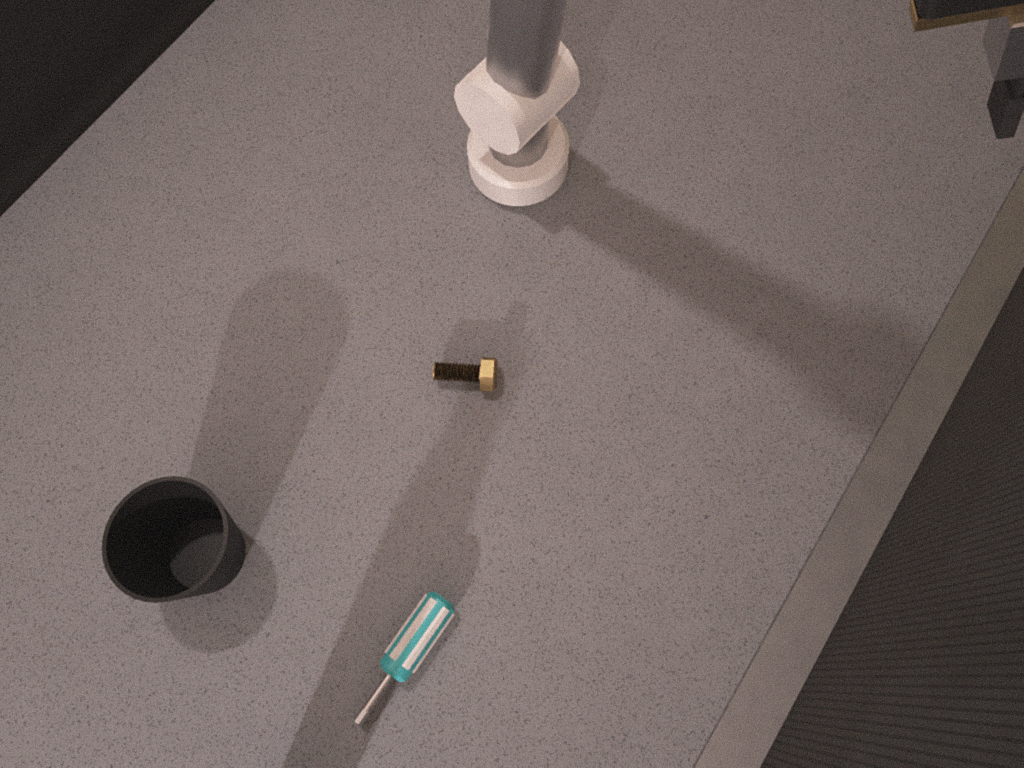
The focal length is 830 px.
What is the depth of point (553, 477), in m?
0.647
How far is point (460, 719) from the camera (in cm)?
58.9
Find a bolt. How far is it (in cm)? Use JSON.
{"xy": [469, 373], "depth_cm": 65.7}
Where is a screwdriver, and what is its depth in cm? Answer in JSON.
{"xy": [410, 645], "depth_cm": 58.3}
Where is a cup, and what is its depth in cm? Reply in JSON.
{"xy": [171, 542], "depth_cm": 62.9}
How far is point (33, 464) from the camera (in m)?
0.657
